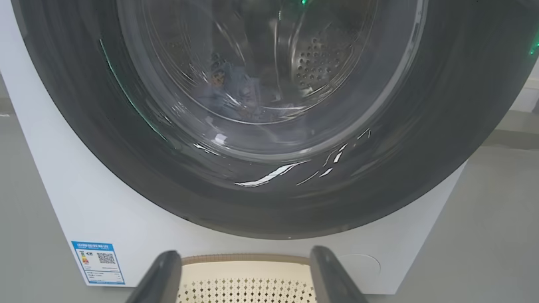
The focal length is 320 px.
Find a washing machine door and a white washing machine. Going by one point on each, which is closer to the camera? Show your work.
Washing machine door: at (95, 120), depth ≈ 35.0 cm
White washing machine: at (48, 187), depth ≈ 44.0 cm
Comparison: 35.0 < 44.0
Answer: washing machine door
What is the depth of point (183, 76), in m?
0.384
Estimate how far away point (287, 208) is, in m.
0.412
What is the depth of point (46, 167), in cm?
41.9
